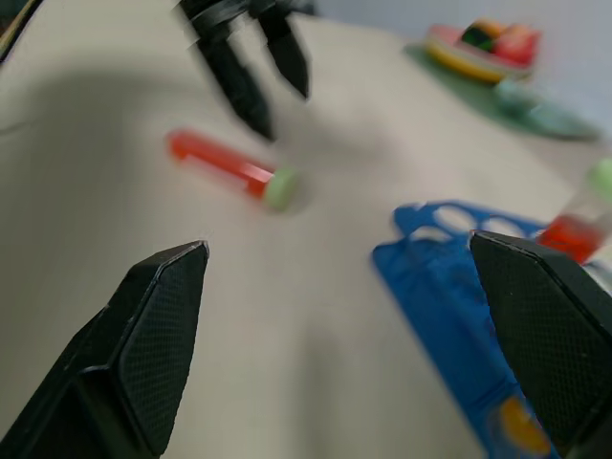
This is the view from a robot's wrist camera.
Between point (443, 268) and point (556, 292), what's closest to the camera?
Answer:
point (556, 292)
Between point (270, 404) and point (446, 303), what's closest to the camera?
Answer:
point (270, 404)
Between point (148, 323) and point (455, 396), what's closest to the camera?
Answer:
point (148, 323)
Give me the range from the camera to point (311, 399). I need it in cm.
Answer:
18.6 cm
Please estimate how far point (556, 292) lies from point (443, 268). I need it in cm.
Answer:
15.7 cm
